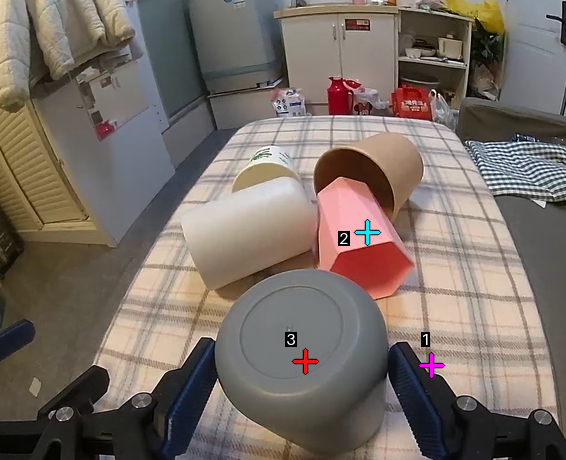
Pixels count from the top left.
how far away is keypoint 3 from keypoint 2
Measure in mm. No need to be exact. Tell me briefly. Measured in 3D, the distance from keypoint 2 to keypoint 3 is 120 mm.
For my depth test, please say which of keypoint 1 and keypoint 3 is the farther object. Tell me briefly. Out of keypoint 1 and keypoint 3, the one further from the camera is keypoint 1.
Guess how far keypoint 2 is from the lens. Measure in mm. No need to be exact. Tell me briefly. Keypoint 2 sits 188 mm from the camera.
